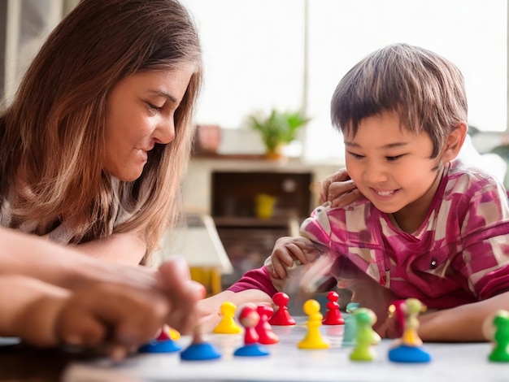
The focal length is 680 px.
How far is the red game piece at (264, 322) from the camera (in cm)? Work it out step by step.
Edge pixels: (261, 304), (269, 344)
Real size ≈ 4.5 cm
Size in the image = sqrt((269 - 261)^2 + (344 - 304)^2) = 41 px
Distance = focal length * real size / size in the image = 680 * 4.5 / 41 = 74.6 cm
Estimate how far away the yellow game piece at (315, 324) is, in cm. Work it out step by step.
Edge pixels: (313, 299), (313, 349)
Real size ≈ 5.3 cm
Size in the image = 349 - 299 = 50 px
Distance = focal length * real size / size in the image = 680 * 5.3 / 50 = 72.1 cm
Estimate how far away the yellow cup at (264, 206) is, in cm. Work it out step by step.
Edge pixels: (265, 193), (265, 218)
Real size ≈ 17.9 cm
Size in the image = 218 - 193 = 25 px
Distance = focal length * real size / size in the image = 680 * 17.9 / 25 = 486.9 cm
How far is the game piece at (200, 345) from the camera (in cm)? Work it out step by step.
Edge pixels: (180, 354), (221, 354)
Real size ≈ 3.7 cm
Size in the image = 221 - 180 = 41 px
Distance = focal length * real size / size in the image = 680 * 3.7 / 41 = 61.4 cm
